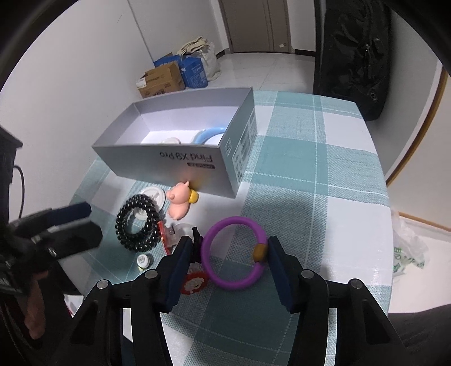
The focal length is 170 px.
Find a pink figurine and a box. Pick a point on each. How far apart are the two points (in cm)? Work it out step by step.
Pink figurine: at (180, 196), depth: about 14.9 cm
Box: at (130, 146), depth: about 13.5 cm
Difference across the image: about 6.5 cm
Depth difference = 14.9 - 13.5 = 1.4 cm
Distance = sqrt(difference across the image^2 + depth difference^2) = sqrt(6.5^2 + 1.4^2) = 6.6 cm
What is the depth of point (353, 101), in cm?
29.3
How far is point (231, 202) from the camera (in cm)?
15.7
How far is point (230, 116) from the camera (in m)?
0.190
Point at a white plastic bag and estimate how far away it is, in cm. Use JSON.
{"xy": [207, 55], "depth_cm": 109.9}
